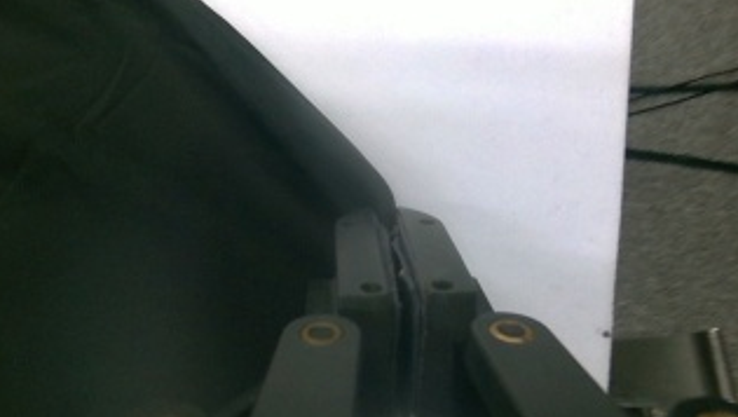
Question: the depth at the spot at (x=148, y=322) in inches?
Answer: 5.0 inches

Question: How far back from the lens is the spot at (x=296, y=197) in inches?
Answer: 5.4 inches

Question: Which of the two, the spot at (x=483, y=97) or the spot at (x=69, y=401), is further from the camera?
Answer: the spot at (x=483, y=97)

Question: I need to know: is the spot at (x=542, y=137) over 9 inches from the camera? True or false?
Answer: false

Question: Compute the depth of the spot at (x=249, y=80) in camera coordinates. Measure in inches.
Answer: 6.0 inches

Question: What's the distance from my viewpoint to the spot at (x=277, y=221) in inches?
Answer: 5.4 inches

